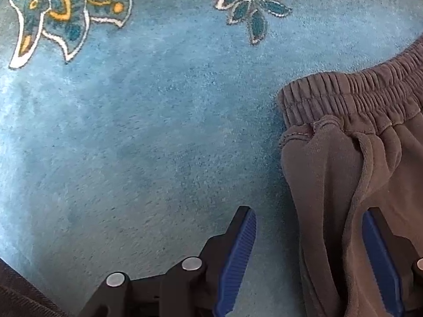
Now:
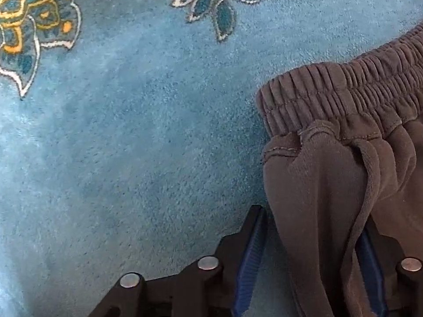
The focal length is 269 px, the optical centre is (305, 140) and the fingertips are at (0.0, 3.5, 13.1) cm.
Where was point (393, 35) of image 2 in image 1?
[390, 57]
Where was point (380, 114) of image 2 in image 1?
[374, 116]
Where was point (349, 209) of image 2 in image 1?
[349, 185]
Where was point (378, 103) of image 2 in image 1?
[374, 108]
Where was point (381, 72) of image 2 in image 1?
[377, 84]
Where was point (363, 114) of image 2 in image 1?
[362, 115]
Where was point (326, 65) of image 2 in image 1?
[335, 74]
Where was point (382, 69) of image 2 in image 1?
[377, 81]
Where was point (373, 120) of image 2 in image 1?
[369, 120]
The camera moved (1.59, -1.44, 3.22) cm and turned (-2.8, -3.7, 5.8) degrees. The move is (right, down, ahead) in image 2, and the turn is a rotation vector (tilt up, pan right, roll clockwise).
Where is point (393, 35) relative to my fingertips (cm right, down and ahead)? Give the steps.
In image 1: (390, 57)
Lens distortion: too large to triangulate
Estimated depth ≈ 18.6 cm
Right of the camera ≈ 6.7 cm
Down from the camera ≈ -8.0 cm
Offset = (right, down, depth) − fingertips = (6.7, -8.0, 18.6) − (0.0, 3.5, 13.1) = (6.7, -11.5, 5.5) cm
Is that point where the fingertips would close? no
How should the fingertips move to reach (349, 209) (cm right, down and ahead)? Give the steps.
In image 1: (349, 185)
Lens distortion: small
Corrected for the turn = (349, 185) rotated by (2.8, 3.7, -5.8) degrees = (370, 167)
Parallax in y = 167 − 209 = -42 px
Pixels from centre = 167 − 140 = 27 px
Depth = (focal length × move down − pixels from centre × move ahead) / parallax = (269 × (-1.44) − 27 × 3.22) / (-42) = (-387.36 − 86.94) / (-42) = -474.3 / (-42) = 11.3 cm
Right of the camera = (x − centre x) × depth / focal length = (349 − 305) × 11.3 / 269 = 1.8 cm
Down from the camera = (y − centre y) × depth / focal length = (209 − 140) × 11.3 / 269 = 2.9 cm
Offset = (right, down, depth) − fingertips = (1.8, 2.9, 11.3) − (0.0, 3.5, 13.1) = (1.8, -0.6, -1.8) cm
Is that point where the fingertips would close? yes
